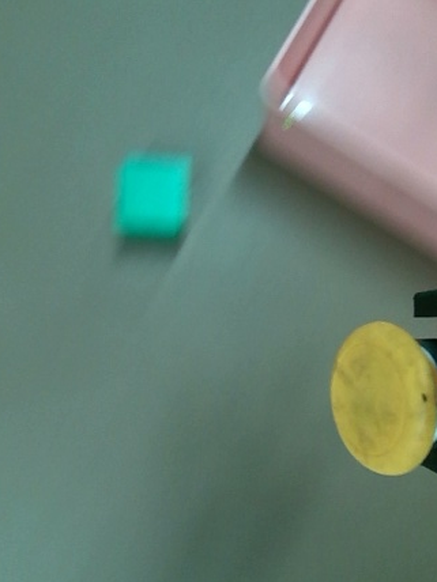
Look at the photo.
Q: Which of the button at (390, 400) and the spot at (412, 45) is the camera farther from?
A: the spot at (412, 45)
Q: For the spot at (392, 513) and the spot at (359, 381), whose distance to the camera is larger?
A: the spot at (392, 513)
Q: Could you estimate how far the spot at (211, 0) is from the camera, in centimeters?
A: approximately 46.7 cm
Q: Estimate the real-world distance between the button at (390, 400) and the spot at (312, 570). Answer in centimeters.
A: approximately 36.8 cm
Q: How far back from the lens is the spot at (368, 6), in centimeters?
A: approximately 47.7 cm
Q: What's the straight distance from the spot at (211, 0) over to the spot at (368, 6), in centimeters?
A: approximately 13.7 cm
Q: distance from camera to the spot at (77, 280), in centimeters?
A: approximately 43.3 cm
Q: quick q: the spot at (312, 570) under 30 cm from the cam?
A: no
